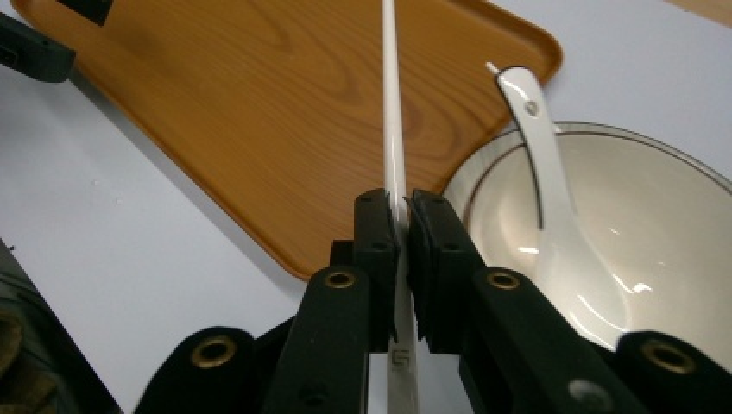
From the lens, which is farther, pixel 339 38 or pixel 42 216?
pixel 339 38

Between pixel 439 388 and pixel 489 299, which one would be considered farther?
pixel 439 388

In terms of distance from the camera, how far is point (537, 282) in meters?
0.161

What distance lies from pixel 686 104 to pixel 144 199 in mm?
377

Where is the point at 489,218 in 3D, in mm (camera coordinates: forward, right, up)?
(158, 52, -5)

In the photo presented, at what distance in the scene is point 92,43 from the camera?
0.286 metres

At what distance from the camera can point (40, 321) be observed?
0.625 feet

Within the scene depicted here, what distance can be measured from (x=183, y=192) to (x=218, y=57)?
0.385 feet

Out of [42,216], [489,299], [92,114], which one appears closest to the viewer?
[489,299]

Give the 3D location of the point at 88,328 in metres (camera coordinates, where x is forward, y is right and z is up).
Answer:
(0.188, -0.140, -0.062)

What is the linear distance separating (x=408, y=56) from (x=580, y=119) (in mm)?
133

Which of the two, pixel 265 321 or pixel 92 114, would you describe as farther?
pixel 92 114

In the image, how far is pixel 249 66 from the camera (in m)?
0.278

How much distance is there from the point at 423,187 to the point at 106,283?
0.185m

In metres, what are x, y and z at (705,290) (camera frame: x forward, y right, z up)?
(0.151, 0.138, -0.034)

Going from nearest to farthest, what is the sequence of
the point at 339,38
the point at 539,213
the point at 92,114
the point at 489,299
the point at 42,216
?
the point at 489,299
the point at 539,213
the point at 42,216
the point at 92,114
the point at 339,38

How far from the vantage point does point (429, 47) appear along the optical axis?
0.957ft

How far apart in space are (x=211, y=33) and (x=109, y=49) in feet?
0.249

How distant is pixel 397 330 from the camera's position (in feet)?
0.289

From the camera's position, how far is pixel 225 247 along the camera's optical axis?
212 millimetres

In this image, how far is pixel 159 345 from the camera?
186mm

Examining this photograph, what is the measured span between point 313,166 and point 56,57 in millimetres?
139

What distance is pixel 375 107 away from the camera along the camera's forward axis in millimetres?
261
